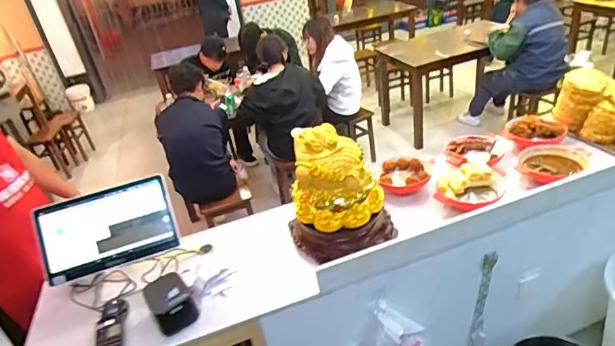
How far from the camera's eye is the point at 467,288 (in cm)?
139.0

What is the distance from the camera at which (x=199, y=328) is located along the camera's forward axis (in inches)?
47.71

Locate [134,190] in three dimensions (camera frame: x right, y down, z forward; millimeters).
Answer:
(-512, 52, 1267)

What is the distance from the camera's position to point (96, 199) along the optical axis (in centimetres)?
125.0

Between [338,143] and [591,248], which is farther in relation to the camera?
[591,248]

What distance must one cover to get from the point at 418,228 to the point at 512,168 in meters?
0.437

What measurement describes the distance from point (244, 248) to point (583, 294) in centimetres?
129.0

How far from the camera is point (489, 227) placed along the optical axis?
4.425 feet

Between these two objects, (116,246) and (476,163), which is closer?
(116,246)

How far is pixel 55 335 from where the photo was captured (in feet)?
4.162

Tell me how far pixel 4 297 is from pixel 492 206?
4.996ft

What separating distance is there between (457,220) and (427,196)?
0.196 m

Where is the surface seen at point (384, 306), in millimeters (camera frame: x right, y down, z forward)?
(229, 397, 1282)

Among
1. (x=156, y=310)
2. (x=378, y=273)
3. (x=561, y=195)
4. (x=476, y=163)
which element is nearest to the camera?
(x=156, y=310)

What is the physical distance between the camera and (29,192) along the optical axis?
56.93 inches

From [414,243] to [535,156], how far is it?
619mm

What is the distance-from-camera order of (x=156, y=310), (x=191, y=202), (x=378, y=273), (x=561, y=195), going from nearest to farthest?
1. (x=156, y=310)
2. (x=378, y=273)
3. (x=561, y=195)
4. (x=191, y=202)

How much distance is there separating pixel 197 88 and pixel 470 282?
1.845 m

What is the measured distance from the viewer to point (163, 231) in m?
1.285

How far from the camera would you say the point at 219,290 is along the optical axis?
1.251 metres

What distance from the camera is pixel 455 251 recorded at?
132.2cm

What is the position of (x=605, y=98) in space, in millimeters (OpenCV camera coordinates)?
(1095, -272, 1577)

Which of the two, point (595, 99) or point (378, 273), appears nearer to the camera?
point (378, 273)
